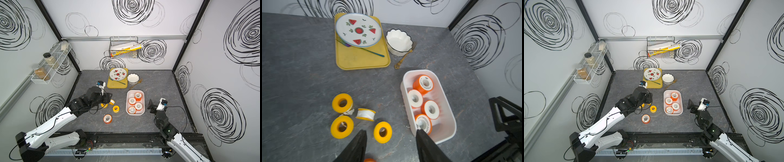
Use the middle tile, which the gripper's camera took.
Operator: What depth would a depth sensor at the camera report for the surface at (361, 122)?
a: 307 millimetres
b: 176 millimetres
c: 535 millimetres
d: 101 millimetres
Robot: a
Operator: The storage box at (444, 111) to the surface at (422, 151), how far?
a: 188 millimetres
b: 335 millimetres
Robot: b
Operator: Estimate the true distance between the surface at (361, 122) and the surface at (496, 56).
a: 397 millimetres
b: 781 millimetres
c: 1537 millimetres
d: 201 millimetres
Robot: b
